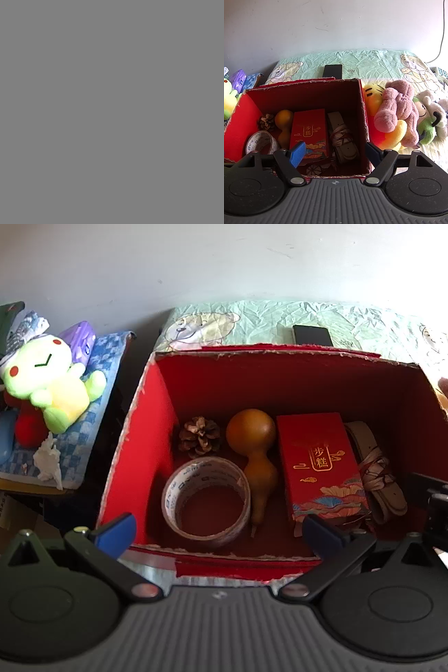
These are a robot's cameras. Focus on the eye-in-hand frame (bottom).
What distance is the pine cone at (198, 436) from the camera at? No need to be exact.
29 cm.
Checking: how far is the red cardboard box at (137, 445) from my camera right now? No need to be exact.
The depth is 21 cm.
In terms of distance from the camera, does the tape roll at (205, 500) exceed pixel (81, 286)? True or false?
false
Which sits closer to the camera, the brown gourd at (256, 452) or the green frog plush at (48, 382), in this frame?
Closer: the brown gourd
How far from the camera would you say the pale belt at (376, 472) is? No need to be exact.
Estimated at 25 cm.
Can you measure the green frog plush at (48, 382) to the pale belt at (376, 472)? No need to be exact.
I'd say 48 cm.
